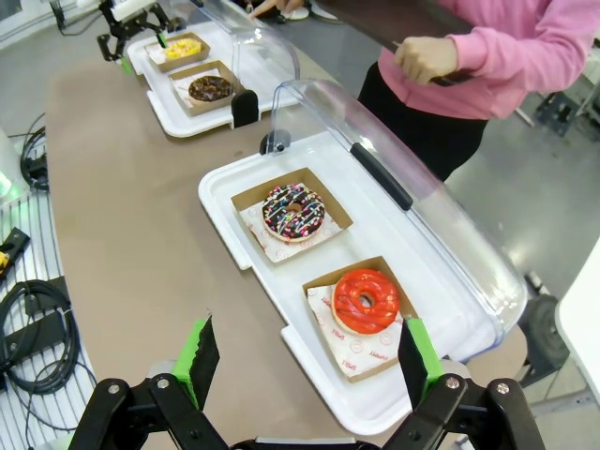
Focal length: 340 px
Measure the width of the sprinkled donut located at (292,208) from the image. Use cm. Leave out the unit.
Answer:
9.1
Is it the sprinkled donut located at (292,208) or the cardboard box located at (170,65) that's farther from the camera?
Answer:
cardboard box
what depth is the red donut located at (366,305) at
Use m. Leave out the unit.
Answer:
0.444
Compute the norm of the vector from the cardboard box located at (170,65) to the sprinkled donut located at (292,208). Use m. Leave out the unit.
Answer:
0.515
